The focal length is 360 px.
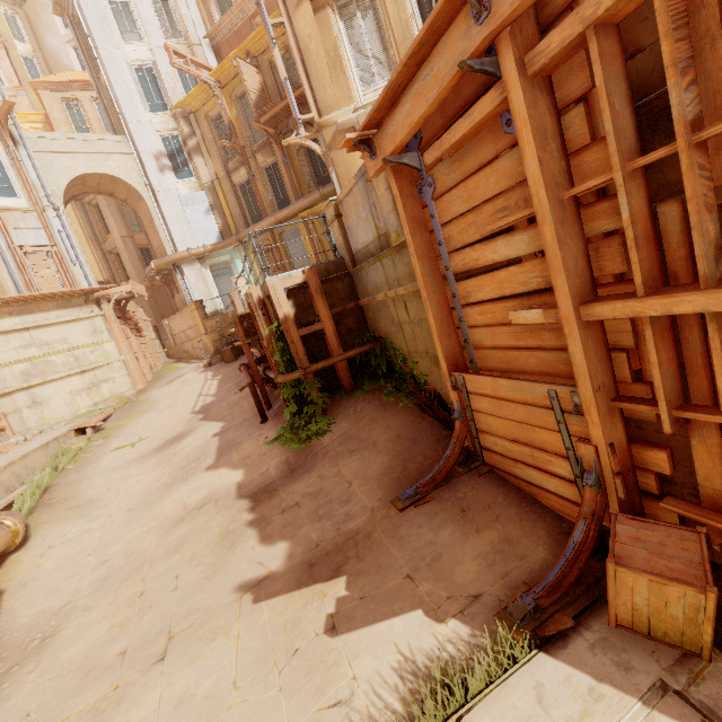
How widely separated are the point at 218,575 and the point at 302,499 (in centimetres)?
146

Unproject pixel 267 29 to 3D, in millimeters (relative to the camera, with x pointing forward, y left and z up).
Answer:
(11016, 2840, 10103)

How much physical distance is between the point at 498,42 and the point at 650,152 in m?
1.35

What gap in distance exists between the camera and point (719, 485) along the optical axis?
2.72 m

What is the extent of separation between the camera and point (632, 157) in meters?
2.39

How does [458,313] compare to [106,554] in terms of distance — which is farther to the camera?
[106,554]

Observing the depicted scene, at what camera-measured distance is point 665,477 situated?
3.19 metres

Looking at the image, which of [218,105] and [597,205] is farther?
[218,105]

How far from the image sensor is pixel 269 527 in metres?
5.24

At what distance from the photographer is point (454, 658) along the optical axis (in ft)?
9.81

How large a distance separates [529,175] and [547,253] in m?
0.61

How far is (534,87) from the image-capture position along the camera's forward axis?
105 inches

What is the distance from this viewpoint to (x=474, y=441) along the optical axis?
16.3 ft

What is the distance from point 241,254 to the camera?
22609mm

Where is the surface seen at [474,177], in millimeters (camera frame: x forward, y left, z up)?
(3713, -1166, 1885)

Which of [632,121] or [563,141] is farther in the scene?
[563,141]

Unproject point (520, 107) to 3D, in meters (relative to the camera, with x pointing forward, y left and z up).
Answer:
(2.67, -1.18, 1.87)

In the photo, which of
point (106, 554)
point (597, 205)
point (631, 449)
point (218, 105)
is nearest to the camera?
point (597, 205)

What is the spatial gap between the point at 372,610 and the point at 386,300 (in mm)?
4904

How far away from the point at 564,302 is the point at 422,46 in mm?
2475

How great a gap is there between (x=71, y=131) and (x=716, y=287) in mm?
43925

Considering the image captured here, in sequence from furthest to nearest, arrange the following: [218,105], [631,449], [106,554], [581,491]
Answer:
[218,105] → [106,554] → [581,491] → [631,449]

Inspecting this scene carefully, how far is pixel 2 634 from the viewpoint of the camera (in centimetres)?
490
